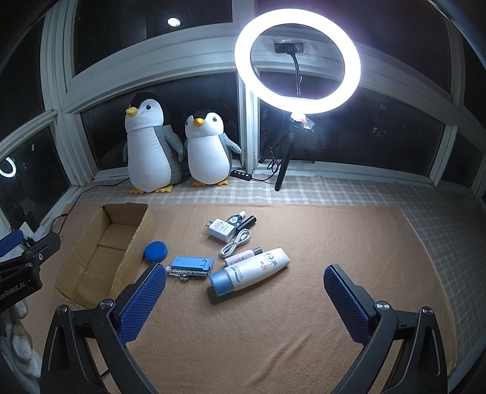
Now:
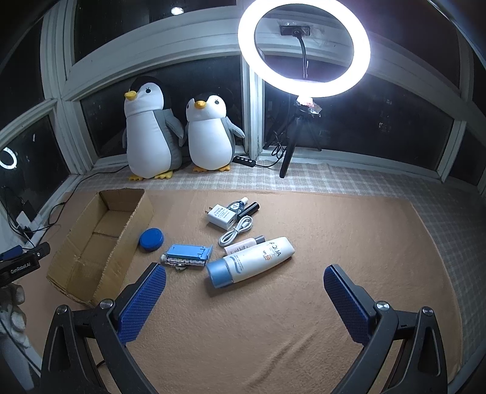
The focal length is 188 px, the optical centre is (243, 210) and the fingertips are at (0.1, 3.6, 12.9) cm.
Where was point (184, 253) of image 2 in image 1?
[187, 264]
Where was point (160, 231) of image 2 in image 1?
[164, 244]
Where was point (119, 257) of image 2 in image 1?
[126, 269]
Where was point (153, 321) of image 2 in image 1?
[160, 328]
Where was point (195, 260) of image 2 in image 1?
[198, 271]
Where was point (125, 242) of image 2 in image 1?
[132, 255]
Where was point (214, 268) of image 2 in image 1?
[216, 278]
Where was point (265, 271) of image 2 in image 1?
[263, 280]
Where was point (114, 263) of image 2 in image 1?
[122, 275]
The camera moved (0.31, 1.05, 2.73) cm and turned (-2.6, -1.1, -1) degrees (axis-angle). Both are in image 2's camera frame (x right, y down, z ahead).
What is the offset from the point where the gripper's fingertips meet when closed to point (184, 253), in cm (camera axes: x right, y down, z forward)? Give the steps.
Same point in image 1: (187, 264)
Lens distortion: small
Corrected for the turn = (187, 264) rotated by (2.6, 1.1, 1) degrees = (191, 254)
Shift in x = 191 - 184 = 7 px, too small to triangulate
Depth ~ 30.3 cm
Right of the camera ~ -10.0 cm
Down from the camera ~ 7.2 cm
From the fingertips = (right, down, depth) - fingertips = (-10.0, 7.2, 30.3) - (0.1, 3.6, 12.9) = (-10.1, 3.6, 17.4) cm
Between the fingers? no
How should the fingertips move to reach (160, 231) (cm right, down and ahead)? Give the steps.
Same point in image 1: (164, 244)
Lens distortion: small
Corrected for the turn = (164, 244) rotated by (2.6, 1.1, 1) degrees = (168, 234)
Shift in x = 168 - 160 = 8 px, too small to triangulate
Depth ~ 34.2 cm
Right of the camera ~ -16.2 cm
Down from the camera ~ 4.1 cm
From the fingertips = (right, down, depth) - fingertips = (-16.2, 4.1, 34.2) - (0.1, 3.6, 12.9) = (-16.3, 0.5, 21.3) cm
Between the fingers? no
